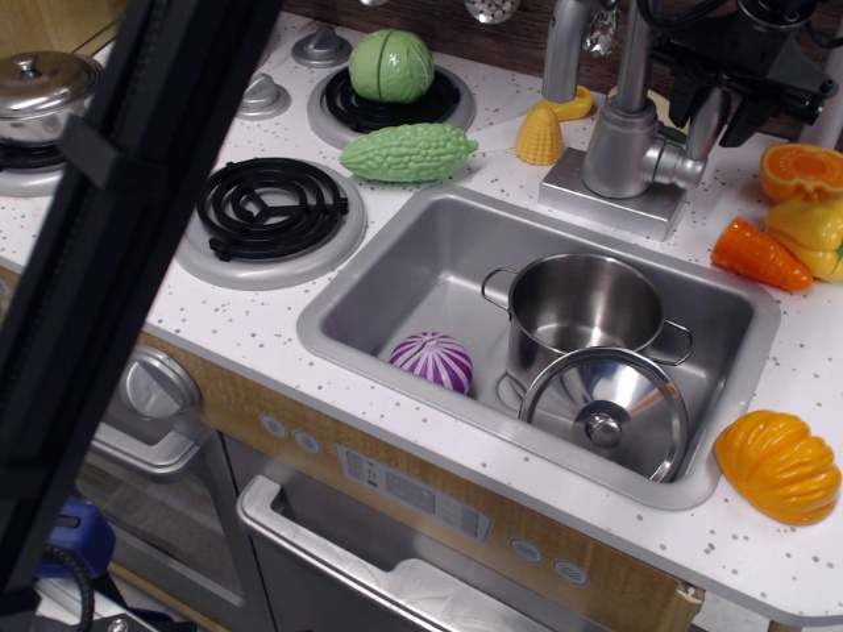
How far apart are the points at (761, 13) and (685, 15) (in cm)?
6.4
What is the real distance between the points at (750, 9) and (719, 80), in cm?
6.9
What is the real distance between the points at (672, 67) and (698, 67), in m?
0.016
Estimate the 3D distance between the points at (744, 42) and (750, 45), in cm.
0.3
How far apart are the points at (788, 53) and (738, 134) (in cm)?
5.5
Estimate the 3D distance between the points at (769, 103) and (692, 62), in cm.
5.0
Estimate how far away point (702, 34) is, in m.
0.454
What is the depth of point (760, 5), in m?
0.403
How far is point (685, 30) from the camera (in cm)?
45.5
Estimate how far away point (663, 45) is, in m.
0.474
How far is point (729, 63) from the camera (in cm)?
44.6
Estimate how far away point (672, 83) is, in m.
0.474
